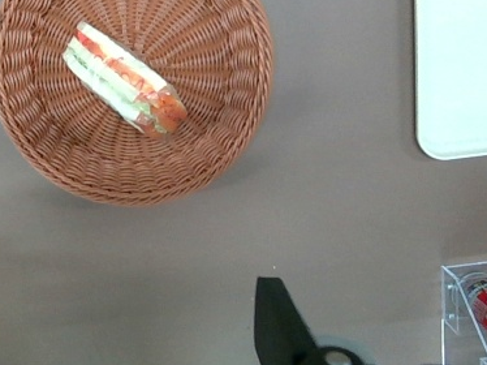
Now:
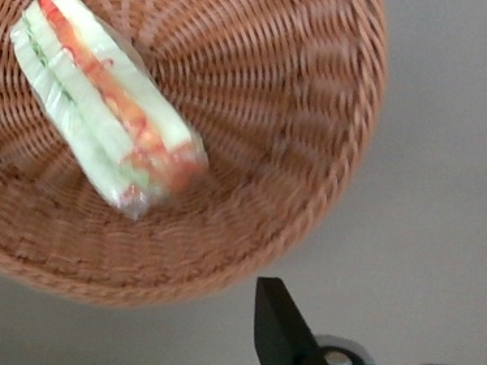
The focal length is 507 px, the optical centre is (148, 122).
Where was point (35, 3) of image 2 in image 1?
[74, 37]
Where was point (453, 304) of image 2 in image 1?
[361, 182]
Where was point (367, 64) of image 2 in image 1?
[260, 39]
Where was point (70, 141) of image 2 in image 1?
[108, 99]
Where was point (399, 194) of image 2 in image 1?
[309, 116]
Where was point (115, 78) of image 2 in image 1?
[125, 65]
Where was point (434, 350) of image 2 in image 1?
[357, 215]
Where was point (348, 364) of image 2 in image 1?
on the gripper
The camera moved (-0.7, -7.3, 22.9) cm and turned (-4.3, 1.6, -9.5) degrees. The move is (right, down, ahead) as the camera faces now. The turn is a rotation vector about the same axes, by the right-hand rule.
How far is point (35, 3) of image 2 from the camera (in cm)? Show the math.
Match in image 1: (74, 37)
Lens distortion: small
Corrected for the turn = (74, 37) rotated by (4.3, -1.6, 9.5) degrees = (77, -16)
Parallax in x = 77 − 35 = 42 px
Pixels from centre = 77 − 148 = -71 px
Depth = (focal length × move right − pixels from centre × move ahead) ÷ parallax = (507 × (-0.7) − (-71) × 22.9) ÷ 42 = (-354.9 − (-1625.9)) ÷ 42 = 1271 ÷ 42 = 30.3 cm
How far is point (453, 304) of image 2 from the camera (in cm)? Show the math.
Match in image 1: (361, 182)
Lens distortion: small
Corrected for the turn = (361, 182) rotated by (4.3, -1.6, 9.5) degrees = (333, 176)
Parallax in y = 176 − 304 = -128 px
Pixels from centre = 176 − 122 = 54 px
Depth = (focal length × move down − pixels from centre × move ahead) ÷ parallax = (507 × (-7.3) − 54 × 22.9) ÷ (-128) = (-3701.1 − 1236.6) ÷ (-128) = -4937.7 ÷ (-128) = 38.6 cm
